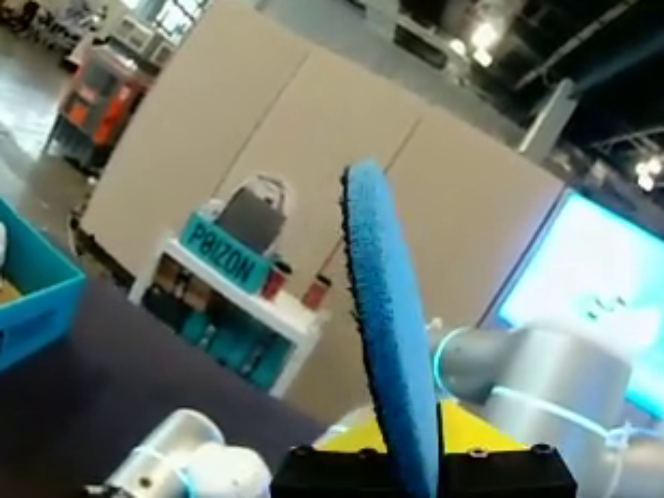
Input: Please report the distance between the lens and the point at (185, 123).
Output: approximately 256 cm
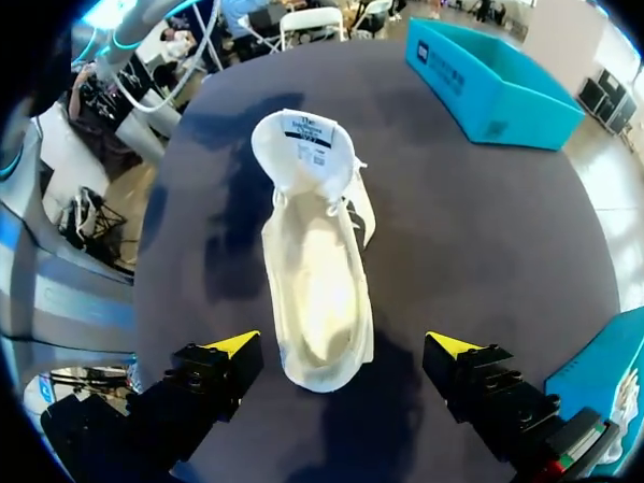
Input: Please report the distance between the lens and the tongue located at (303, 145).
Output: approximately 16 cm
